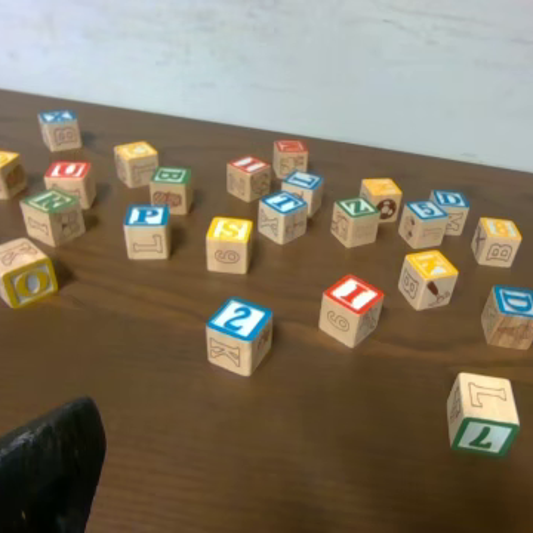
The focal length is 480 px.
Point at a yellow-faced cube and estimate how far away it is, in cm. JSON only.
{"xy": [17, 265], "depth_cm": 29.4}
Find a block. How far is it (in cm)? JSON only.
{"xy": [242, 323], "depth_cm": 27.9}
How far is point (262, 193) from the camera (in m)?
0.457
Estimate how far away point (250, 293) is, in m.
0.347
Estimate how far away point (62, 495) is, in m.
0.081
